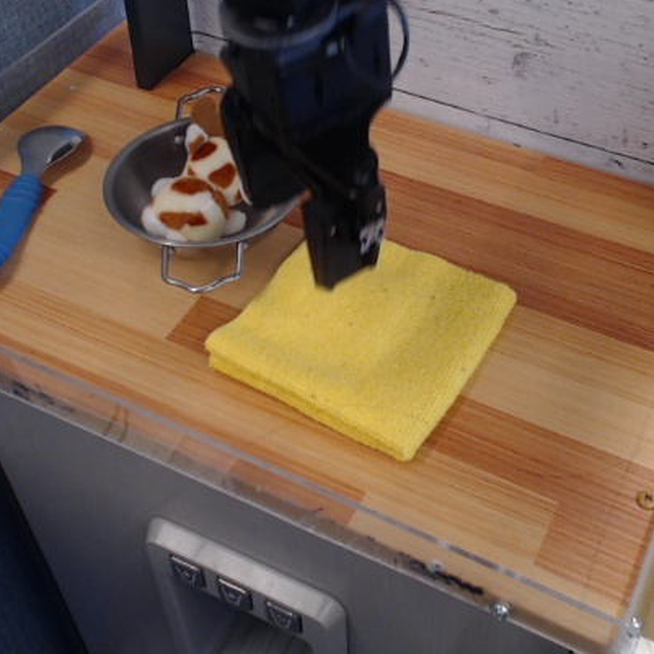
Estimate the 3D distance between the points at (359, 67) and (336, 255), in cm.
6.9
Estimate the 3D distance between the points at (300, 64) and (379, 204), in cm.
5.9
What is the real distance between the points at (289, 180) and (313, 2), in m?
0.112
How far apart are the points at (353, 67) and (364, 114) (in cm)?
1.8
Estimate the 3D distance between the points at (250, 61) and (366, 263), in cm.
9.4
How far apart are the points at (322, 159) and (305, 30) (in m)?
0.046
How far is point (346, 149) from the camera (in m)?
0.346
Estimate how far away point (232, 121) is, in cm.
38.8
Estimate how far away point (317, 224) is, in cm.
35.4
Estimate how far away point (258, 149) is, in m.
0.402
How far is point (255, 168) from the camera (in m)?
0.407
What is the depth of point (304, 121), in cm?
35.0
